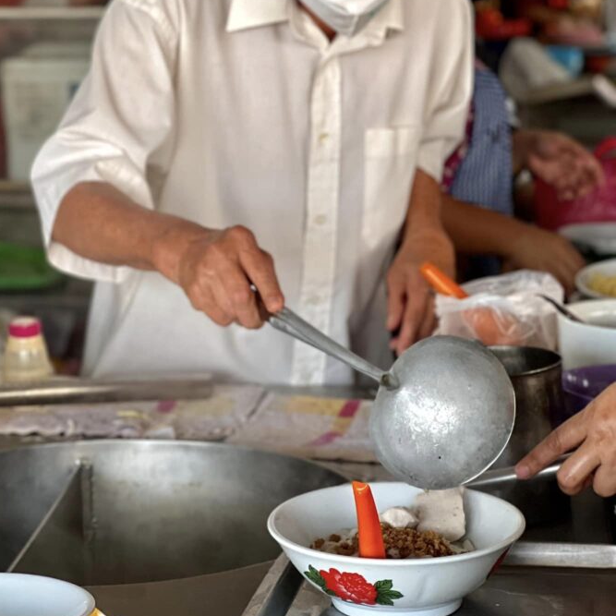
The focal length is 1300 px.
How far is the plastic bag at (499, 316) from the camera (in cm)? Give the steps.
Edges: (435, 305), (556, 314)
Actual size across the line of sight ≈ 19.0 cm
Size in pixels = √((556 − 435)² + (314 − 305)²) = 121 px
Depth = focal length × actual size / size in pixels = 1300 × 19.0 / 121 = 204.1 cm
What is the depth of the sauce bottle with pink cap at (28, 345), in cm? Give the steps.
Edges: (28, 316), (28, 381)
Actual size across the line of sight ≈ 11.1 cm
Size in pixels = 381 − 316 = 65 px
Depth = focal length × actual size / size in pixels = 1300 × 11.1 / 65 = 222.0 cm
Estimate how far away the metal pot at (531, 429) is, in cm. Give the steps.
Edges: (526, 347), (529, 528)
Actual size across the line of sight ≈ 22.0 cm
Size in pixels = √((529 − 526)² + (528 − 347)²) = 181 px
Depth = focal length × actual size / size in pixels = 1300 × 22.0 / 181 = 158.0 cm
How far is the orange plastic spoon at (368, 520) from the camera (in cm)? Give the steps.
Edges: (365, 483), (372, 558)
Actual size across the line of sight ≈ 7.5 cm
Size in pixels = √((372 − 365)² + (558 − 483)²) = 75 px
Depth = focal length × actual size / size in pixels = 1300 × 7.5 / 75 = 130.0 cm
